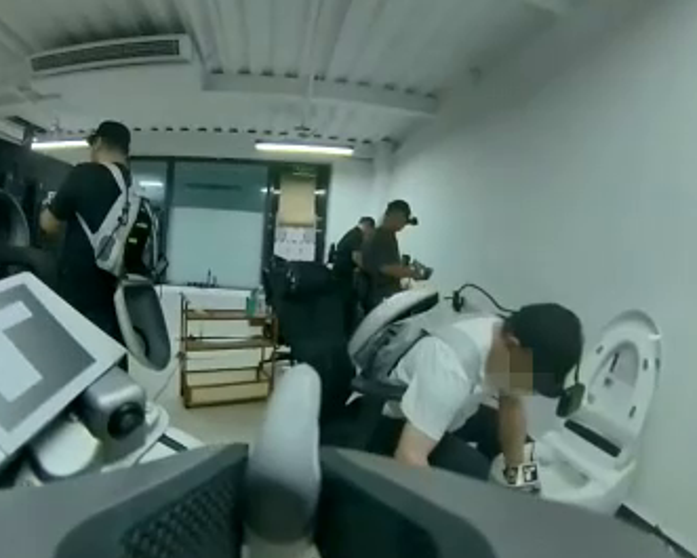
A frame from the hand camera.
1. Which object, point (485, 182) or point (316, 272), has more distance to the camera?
Point (485, 182)
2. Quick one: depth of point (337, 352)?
1.32 metres
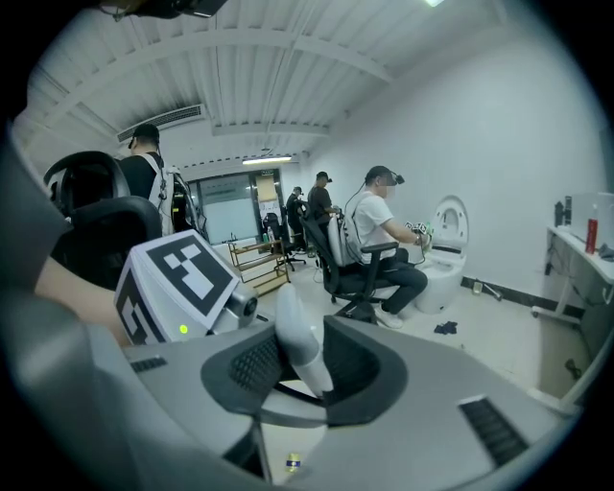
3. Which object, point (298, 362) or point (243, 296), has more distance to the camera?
Point (243, 296)
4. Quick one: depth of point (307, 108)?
2.07 metres
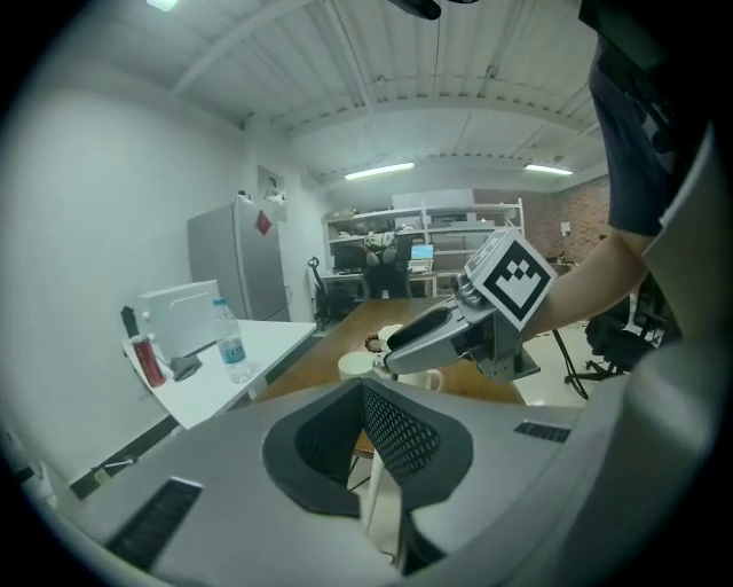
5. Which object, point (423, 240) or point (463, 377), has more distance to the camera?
Point (423, 240)
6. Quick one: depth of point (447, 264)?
4.37 metres
